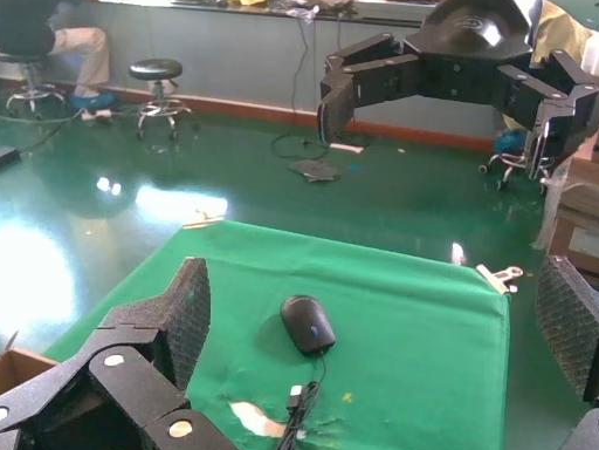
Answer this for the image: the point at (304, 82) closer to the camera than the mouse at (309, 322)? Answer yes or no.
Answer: No.
